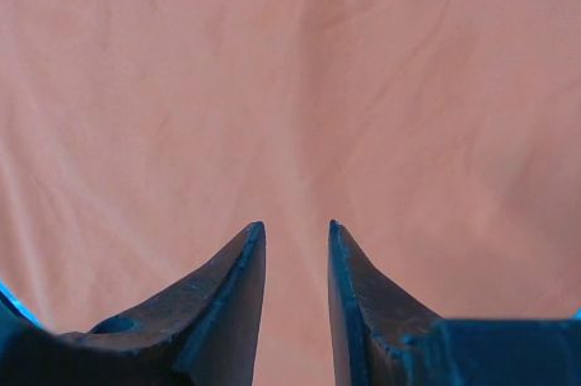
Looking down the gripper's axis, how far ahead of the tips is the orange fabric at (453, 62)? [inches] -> Around 4.1 in forward.
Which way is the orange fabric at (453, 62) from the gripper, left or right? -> The orange fabric at (453, 62)? right.
